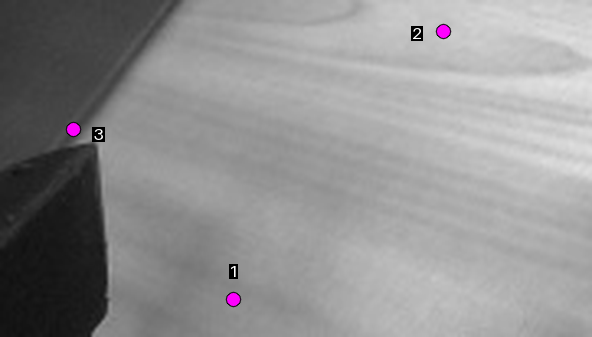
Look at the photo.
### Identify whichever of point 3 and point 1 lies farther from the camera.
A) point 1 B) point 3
B

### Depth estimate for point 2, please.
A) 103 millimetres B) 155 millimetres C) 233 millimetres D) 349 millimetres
B

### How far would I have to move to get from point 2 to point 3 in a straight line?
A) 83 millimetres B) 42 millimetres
A

